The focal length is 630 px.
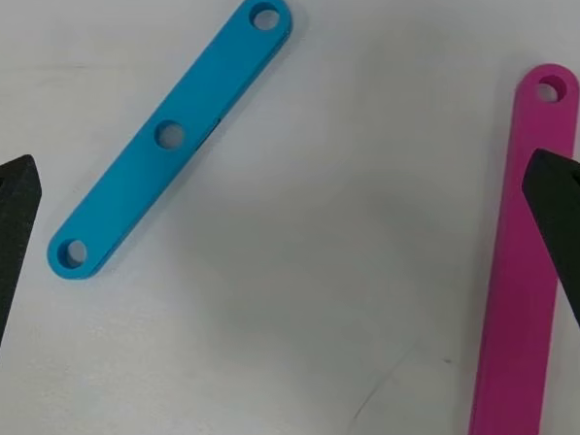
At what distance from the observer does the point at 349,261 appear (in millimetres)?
208

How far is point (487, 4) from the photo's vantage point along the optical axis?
0.710ft

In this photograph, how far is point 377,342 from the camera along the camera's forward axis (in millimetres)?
205

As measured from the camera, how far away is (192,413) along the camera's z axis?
0.203 metres

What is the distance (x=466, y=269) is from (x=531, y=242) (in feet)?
0.069

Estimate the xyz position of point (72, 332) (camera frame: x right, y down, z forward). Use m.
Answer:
(-0.073, 0.039, 0.207)

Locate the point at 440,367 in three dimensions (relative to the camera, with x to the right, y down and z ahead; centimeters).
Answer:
(4.6, 4.7, 20.3)

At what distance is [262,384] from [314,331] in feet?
0.077

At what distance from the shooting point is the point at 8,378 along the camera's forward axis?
20.6 centimetres

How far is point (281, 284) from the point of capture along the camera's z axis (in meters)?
0.207

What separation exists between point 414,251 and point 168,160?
85 millimetres

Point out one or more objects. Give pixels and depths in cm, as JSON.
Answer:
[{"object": "loose blue strip", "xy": [171, 134], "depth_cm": 21.2}, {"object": "loose pink strip", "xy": [519, 282], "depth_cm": 19.9}]

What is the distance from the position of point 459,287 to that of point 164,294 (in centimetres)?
9.5

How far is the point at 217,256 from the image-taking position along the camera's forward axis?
20.9 centimetres

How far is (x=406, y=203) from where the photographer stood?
0.210 metres
